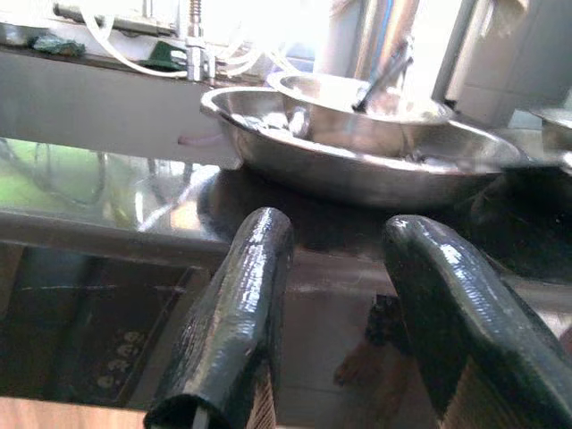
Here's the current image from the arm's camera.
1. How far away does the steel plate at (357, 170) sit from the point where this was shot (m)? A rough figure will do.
roughly 0.15 m
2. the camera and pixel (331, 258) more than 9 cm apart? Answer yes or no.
yes
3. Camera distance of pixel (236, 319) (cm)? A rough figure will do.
roughly 6 cm
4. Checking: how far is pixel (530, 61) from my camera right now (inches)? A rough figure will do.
roughly 24 in
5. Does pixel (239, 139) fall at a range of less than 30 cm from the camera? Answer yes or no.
yes
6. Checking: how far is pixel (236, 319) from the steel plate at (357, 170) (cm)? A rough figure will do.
roughly 11 cm
